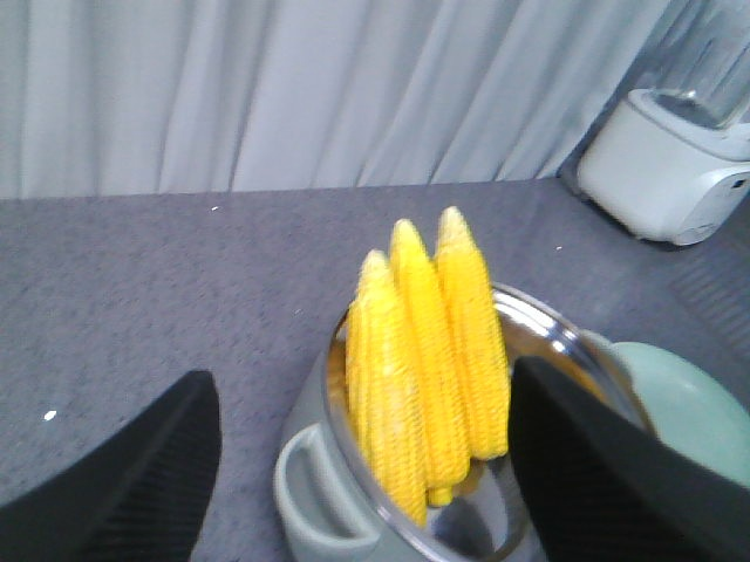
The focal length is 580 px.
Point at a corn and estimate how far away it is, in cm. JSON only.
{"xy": [462, 268], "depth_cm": 42.6}
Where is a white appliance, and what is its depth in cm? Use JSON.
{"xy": [670, 176], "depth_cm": 82.6}
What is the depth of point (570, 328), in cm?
46.2
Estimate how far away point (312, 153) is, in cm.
71.6
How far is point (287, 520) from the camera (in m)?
0.30
